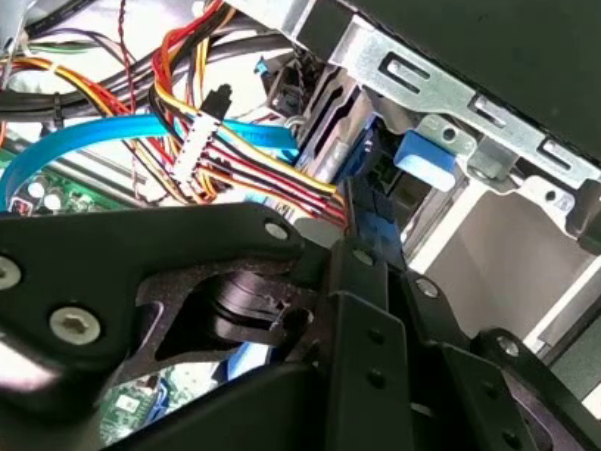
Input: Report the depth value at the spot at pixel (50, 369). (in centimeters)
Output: 6.6
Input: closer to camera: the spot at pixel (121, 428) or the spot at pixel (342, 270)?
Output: spot at pixel (342, 270)
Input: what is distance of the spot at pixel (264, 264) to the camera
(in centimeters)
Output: 11.0
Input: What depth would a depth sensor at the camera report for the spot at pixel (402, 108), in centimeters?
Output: 16.3
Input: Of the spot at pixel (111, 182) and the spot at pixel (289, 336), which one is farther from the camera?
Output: spot at pixel (111, 182)
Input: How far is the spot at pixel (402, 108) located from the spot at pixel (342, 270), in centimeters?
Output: 6.7
